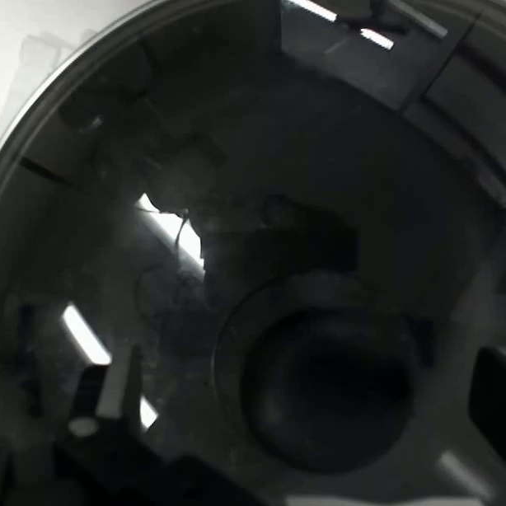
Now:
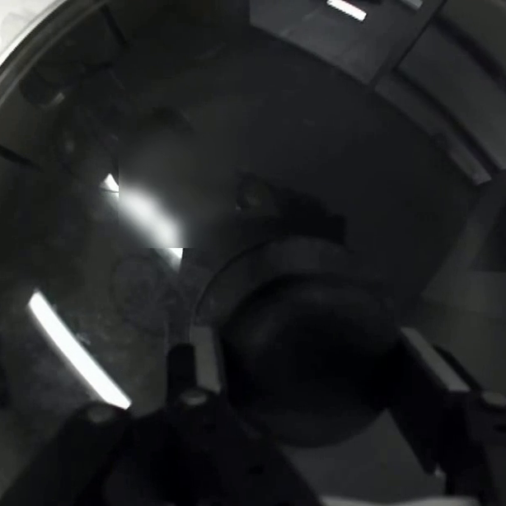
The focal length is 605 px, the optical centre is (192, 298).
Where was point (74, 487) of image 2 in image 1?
on the gripper
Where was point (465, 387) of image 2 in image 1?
on the gripper
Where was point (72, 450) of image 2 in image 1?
on the gripper
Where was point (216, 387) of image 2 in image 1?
on the gripper
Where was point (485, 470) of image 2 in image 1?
on the gripper
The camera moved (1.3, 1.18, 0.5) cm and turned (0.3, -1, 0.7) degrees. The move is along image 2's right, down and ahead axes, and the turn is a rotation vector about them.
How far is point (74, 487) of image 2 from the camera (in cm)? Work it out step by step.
Same point in image 1: it moves with the camera, so can't triangulate
Estimated depth ≈ 9.8 cm
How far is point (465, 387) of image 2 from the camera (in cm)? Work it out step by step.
Same point in image 1: it moves with the camera, so can't triangulate
Estimated depth ≈ 13.5 cm
